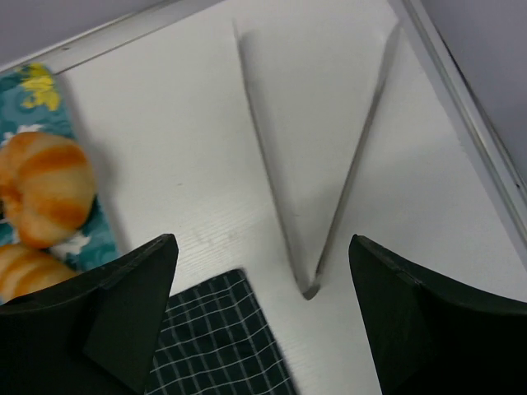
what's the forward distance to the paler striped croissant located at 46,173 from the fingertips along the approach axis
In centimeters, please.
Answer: approximately 11.2 cm
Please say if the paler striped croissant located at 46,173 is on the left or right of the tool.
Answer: left
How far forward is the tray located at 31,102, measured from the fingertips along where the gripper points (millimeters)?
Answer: approximately 216 mm
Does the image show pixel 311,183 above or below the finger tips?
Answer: above
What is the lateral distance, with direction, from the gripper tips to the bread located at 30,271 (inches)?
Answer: 8.2 in to the left
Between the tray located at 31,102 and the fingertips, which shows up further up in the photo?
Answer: the tray located at 31,102
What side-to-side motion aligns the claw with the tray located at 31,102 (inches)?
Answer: 9.7 in to the left
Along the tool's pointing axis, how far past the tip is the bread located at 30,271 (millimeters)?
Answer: approximately 55 mm
